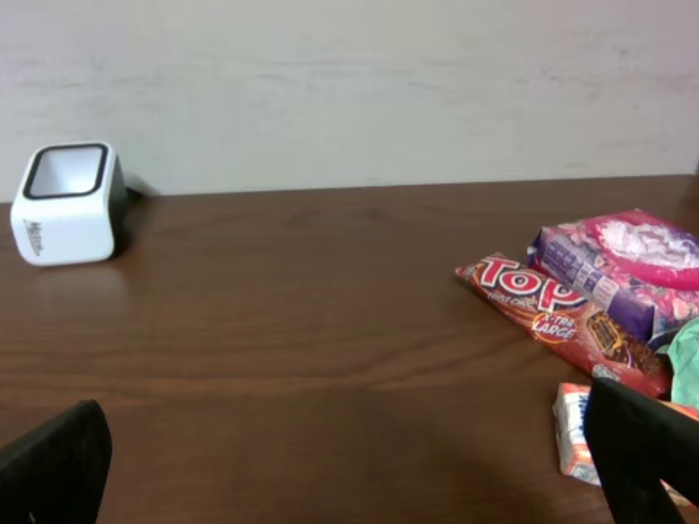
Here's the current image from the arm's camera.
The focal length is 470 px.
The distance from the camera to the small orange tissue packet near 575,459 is 25.1 cm.
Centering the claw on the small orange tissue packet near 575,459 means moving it 12.9 cm to the right and 13.0 cm down.
